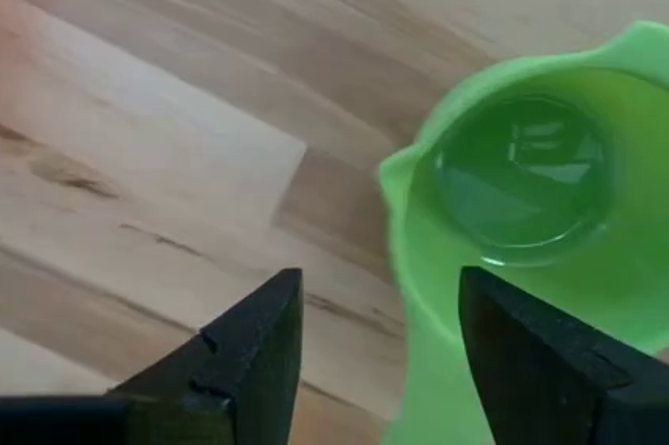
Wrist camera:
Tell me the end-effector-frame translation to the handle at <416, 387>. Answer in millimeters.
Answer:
right 11 millimeters, down 42 millimeters, forward 18 millimeters
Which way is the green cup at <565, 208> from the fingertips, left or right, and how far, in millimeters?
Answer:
right 62 millimeters
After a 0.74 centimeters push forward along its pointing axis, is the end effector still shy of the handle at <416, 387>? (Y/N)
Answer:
Y
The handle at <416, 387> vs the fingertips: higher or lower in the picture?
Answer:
lower
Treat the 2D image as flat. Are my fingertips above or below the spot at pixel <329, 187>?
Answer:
below
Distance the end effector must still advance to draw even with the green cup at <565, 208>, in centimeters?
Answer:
5.7 centimeters
